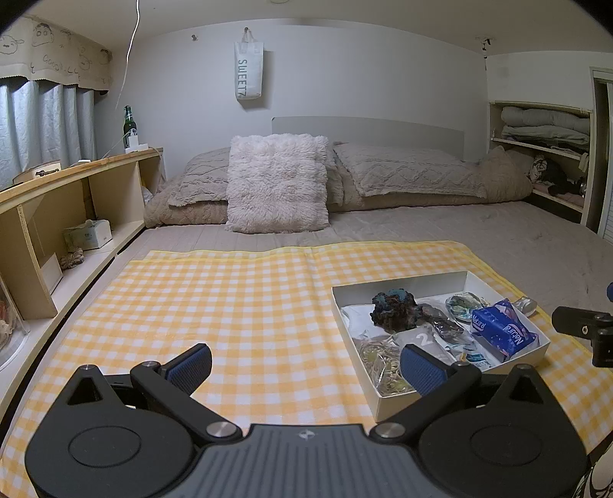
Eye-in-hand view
- Please report the distance between the lens and the spot at (178, 159).
- Judging by eye, the spot at (178, 159) is 125.6cm from the camera.
- How far is the spot at (309, 99) from me, looking through this camera?
- Measured from the camera, the spot at (309, 99) is 122.8cm away.
- How far back from the lens is the spot at (410, 302)?
- The camera is separated from the spot at (410, 302) by 48.6cm.
- What's the distance from my viewpoint to the spot at (96, 380)?
- The spot at (96, 380) sits 7.2cm from the camera.
- Now find how far the spot at (410, 302) is from the spot at (168, 216).
- Measured in 3D, the distance from the spot at (168, 216) to the spot at (410, 302) is 92.6cm.
- Give the depth of the spot at (186, 294) relative to the camera.
- The estimated depth of the spot at (186, 294) from the camera is 60.0cm.
- What depth does the camera see the spot at (367, 76) at?
- Relative to the camera, the spot at (367, 76) sits at a depth of 119.7cm.
